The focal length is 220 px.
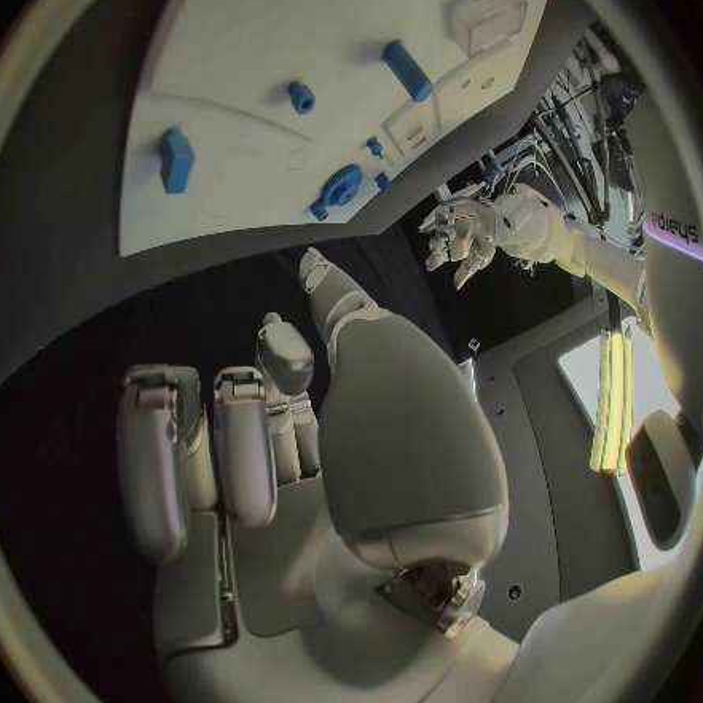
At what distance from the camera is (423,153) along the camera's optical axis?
0.310 m

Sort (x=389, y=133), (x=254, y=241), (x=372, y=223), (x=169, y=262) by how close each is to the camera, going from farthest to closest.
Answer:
(x=372, y=223), (x=254, y=241), (x=389, y=133), (x=169, y=262)

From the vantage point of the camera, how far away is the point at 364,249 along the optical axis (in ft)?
5.102

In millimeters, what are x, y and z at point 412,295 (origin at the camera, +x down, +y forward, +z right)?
(-466, 2184, 638)

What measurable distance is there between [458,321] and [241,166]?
311.5 centimetres

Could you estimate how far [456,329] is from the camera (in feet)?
9.320

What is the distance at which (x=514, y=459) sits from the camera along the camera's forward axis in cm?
141.2

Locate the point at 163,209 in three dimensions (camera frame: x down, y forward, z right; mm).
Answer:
(-82, 103, -133)

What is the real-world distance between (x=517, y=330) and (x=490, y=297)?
0.583m

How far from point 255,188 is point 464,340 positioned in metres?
3.182

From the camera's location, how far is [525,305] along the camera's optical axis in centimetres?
240.1

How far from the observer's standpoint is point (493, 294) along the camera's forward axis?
253.5cm

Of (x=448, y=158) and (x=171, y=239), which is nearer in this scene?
(x=171, y=239)

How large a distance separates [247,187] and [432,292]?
9.696ft

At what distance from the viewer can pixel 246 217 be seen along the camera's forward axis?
7.60 inches

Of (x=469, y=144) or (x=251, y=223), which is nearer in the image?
(x=251, y=223)

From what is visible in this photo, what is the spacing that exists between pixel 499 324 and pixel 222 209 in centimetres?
331.5

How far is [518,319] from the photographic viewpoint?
2494 mm

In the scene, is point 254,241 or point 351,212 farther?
point 351,212

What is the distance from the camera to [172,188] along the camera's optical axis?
0.249 feet

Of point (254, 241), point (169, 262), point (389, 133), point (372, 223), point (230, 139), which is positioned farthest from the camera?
point (372, 223)

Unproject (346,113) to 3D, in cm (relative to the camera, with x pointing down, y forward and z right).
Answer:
(-16.3, 14.2, -0.1)

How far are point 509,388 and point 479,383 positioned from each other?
0.437 m
